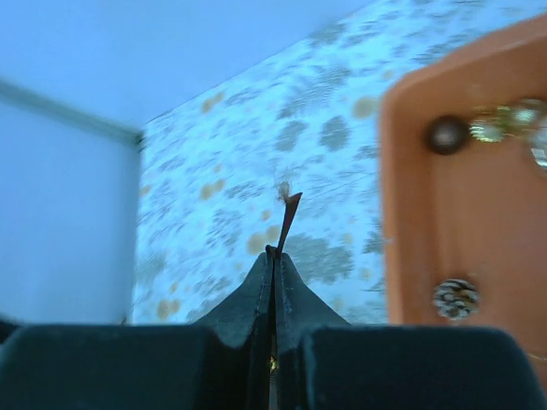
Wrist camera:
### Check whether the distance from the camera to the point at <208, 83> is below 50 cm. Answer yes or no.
No

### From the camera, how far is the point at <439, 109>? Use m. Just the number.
0.437

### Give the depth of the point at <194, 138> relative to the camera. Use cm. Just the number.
82.4

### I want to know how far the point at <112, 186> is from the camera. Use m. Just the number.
0.949

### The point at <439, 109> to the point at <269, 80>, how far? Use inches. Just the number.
14.4

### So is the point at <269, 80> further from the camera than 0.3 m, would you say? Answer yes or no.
Yes

